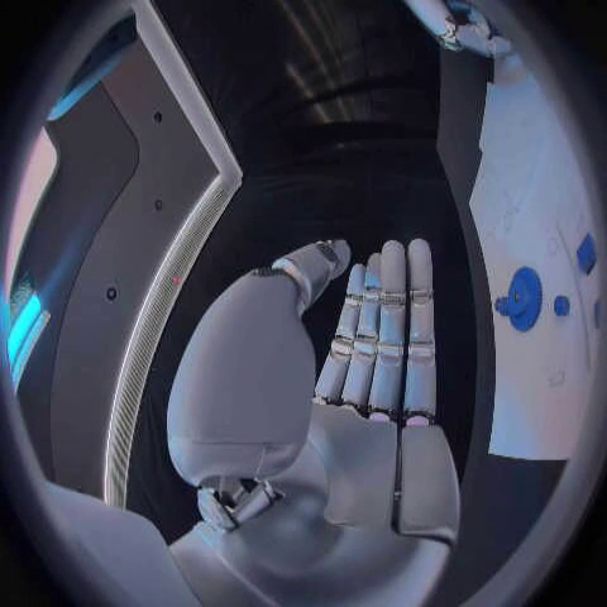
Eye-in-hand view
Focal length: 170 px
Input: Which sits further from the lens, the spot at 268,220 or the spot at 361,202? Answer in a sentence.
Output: From the camera's viewpoint, the farther of the spot at 361,202 and the spot at 268,220 is the spot at 268,220.
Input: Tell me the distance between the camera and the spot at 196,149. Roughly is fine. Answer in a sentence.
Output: Relative to the camera, the spot at 196,149 sits at a depth of 117 centimetres.
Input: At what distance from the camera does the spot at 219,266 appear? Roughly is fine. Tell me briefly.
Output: The depth of the spot at 219,266 is 112 centimetres.
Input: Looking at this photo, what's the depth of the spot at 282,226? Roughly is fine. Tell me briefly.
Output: The spot at 282,226 is at a depth of 102 centimetres.
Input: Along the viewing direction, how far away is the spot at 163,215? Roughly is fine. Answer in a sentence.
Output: The picture puts the spot at 163,215 at a depth of 107 centimetres.
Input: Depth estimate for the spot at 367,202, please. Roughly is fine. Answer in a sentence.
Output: The distance between the camera and the spot at 367,202 comes out to 86 centimetres.
